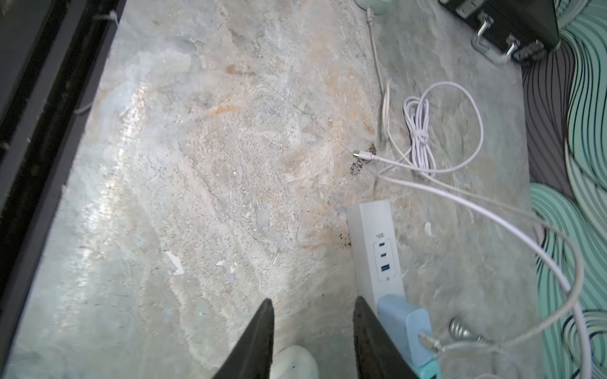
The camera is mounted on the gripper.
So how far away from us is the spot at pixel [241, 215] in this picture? 21 centimetres.
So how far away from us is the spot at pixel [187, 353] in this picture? 18 centimetres.
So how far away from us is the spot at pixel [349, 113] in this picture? 28 centimetres.
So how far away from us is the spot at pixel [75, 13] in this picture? 18 centimetres.
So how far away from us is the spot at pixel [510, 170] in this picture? 43 centimetres.
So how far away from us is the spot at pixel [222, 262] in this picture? 20 centimetres.
